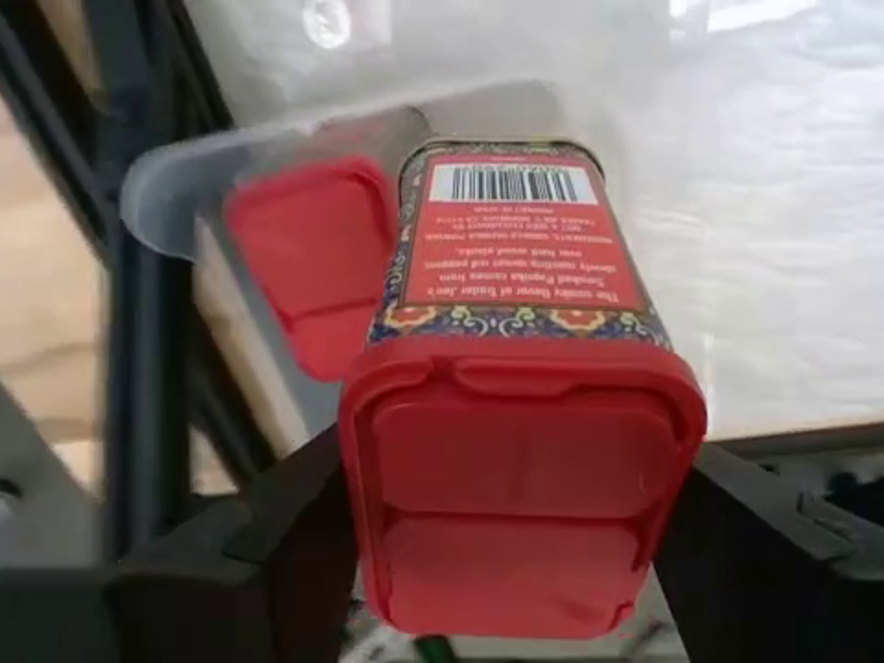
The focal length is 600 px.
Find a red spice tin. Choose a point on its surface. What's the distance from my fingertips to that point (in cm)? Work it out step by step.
Where the fingertips would meet: at (502, 441), depth ≈ 11.0 cm
Red spice tin: at (522, 404), depth ≈ 7.1 cm
Forward = object depth - fingertip depth = 7.1 - 11.0 = -3.9 cm
Right of the fingertips ≈ -0.1 cm
Down from the fingertips ≈ -1.1 cm
Total distance = sqrt(forward^2 + right^2 + down^2) = sqrt((-3.9)^2 + (-0.1)^2 + (-1.1)^2) = 4.1 cm
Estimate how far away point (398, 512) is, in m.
0.082
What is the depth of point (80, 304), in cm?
29.8
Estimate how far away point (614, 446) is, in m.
0.074
